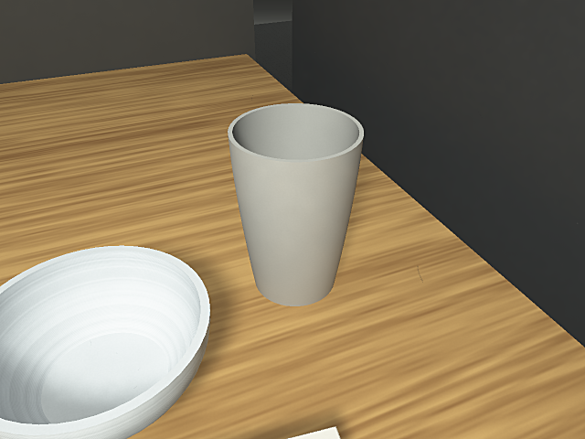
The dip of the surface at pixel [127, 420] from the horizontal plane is 84°.
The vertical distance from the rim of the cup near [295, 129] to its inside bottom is 9.3 centimetres.
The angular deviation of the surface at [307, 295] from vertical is 8°.
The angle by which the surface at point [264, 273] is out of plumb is 7°.
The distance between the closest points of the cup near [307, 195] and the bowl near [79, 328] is 3.5 centimetres.
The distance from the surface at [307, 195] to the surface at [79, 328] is 13.6 centimetres.
